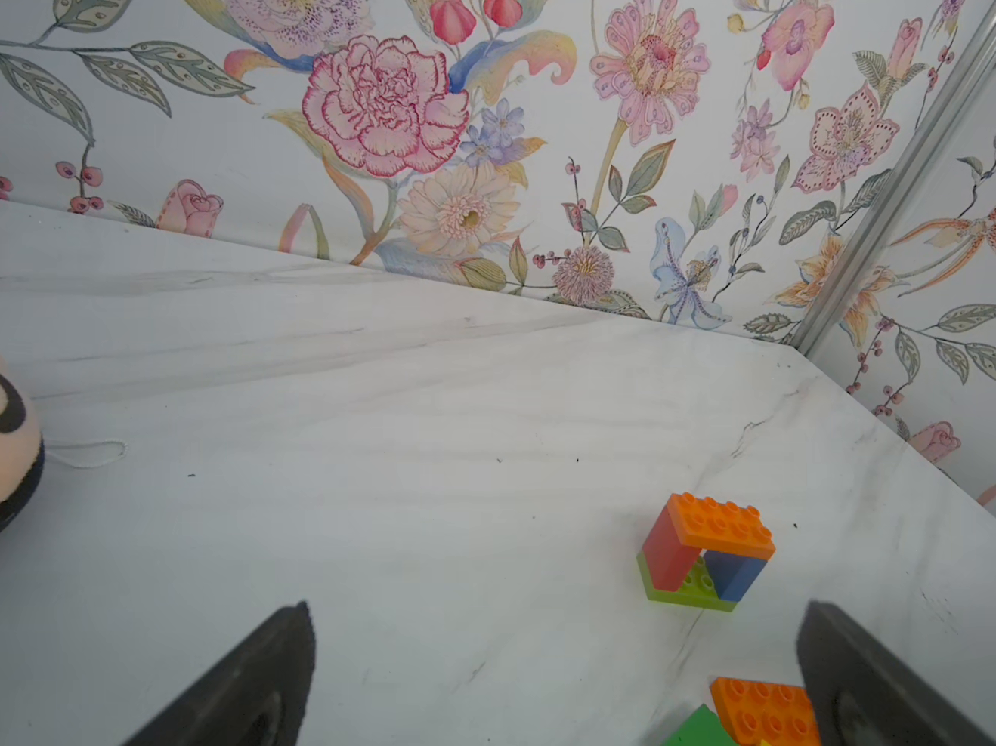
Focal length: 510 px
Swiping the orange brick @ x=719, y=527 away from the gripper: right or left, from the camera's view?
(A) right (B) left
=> (A) right
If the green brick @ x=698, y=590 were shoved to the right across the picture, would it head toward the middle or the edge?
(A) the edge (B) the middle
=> (A) the edge
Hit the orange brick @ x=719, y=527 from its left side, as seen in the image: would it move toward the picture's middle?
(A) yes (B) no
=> (B) no
